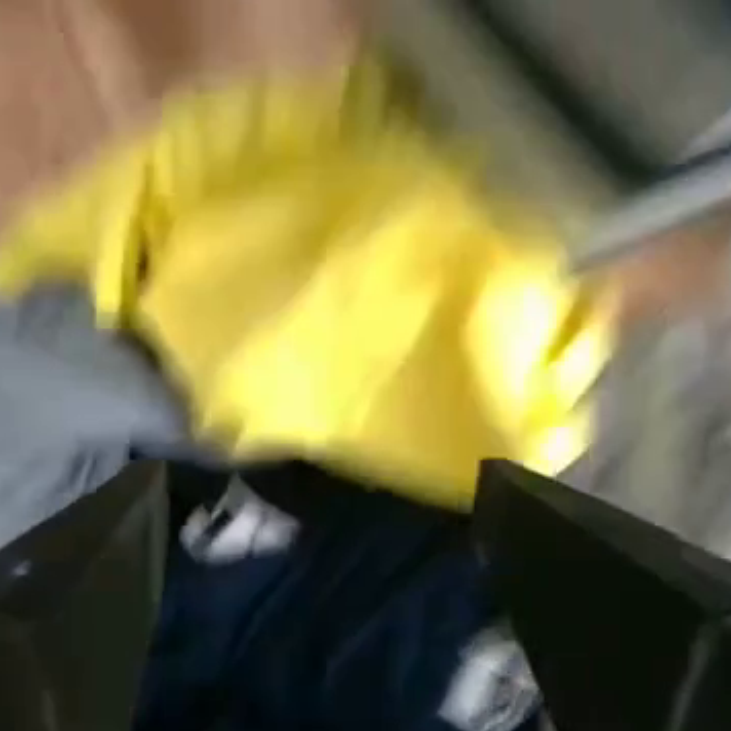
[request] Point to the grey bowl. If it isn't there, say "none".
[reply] none
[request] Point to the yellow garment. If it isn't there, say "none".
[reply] x=323, y=309
